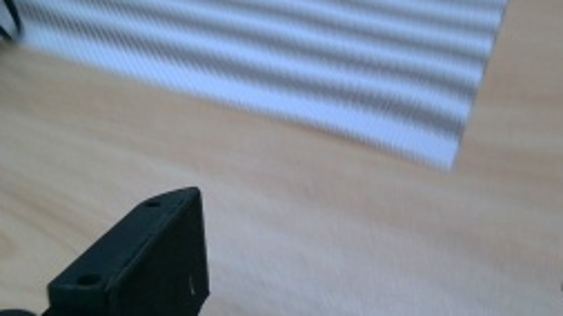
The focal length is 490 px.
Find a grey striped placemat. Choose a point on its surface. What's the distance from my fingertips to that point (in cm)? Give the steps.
Where the fingertips would meet: pixel (382, 210), depth: about 11.2 cm
Grey striped placemat: pixel (317, 21), depth: about 22.5 cm
Forward = object depth - fingertip depth = 22.5 - 11.2 = 11.3 cm
Right of the fingertips: about -2.1 cm
Down from the fingertips: about -8.1 cm
Straight-line distance = sqrt(forward^2 + right^2 + down^2) = sqrt(11.3^2 + (-2.1)^2 + (-8.1)^2) = 14.1 cm
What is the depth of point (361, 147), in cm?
17.4
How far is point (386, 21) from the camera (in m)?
0.226
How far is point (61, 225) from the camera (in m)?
0.151
